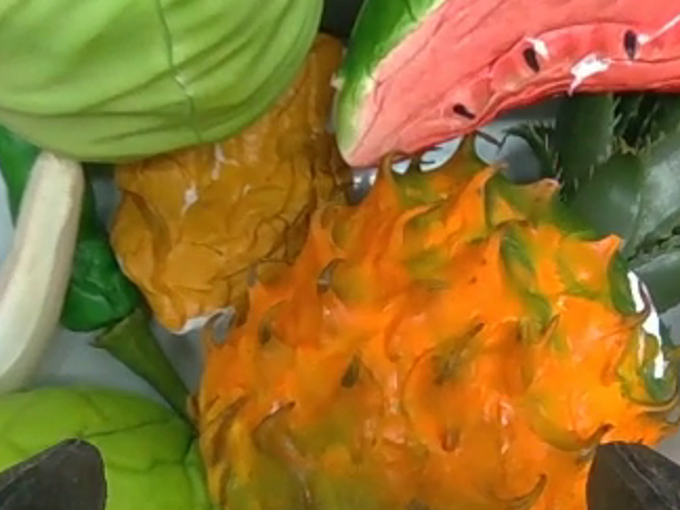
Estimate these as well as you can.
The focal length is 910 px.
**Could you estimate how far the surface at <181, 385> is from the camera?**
24.6 centimeters

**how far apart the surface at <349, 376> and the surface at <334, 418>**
0.9 centimeters

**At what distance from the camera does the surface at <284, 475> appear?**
17.5 centimeters

